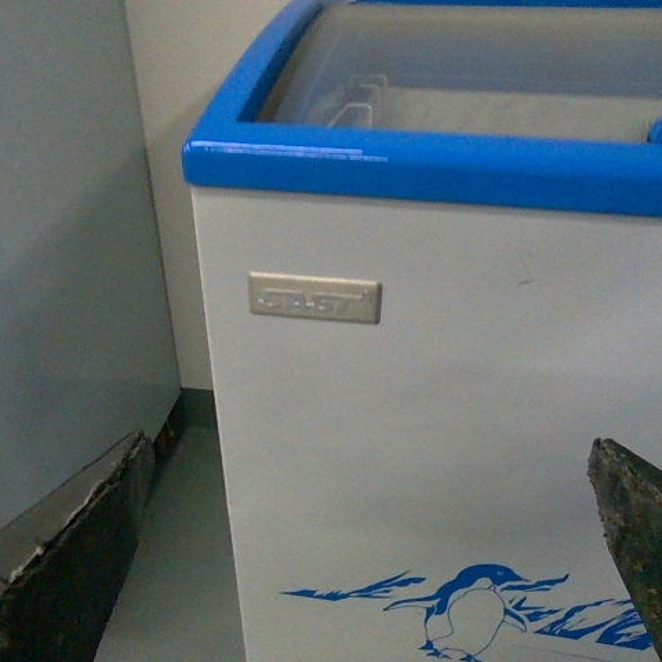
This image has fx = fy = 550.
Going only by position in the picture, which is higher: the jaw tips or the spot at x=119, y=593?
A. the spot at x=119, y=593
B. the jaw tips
B
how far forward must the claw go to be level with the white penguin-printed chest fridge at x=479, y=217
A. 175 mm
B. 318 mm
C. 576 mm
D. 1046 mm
A
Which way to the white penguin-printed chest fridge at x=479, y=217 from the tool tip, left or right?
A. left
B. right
B
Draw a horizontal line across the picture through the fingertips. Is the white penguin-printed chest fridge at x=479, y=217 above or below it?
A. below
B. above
B
